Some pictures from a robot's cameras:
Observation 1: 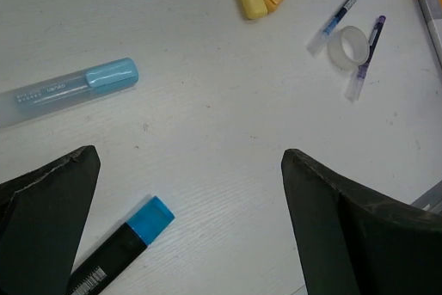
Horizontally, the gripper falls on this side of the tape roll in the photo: left
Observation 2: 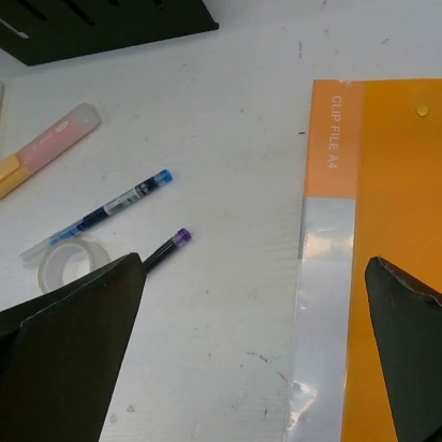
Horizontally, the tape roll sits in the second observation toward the left.
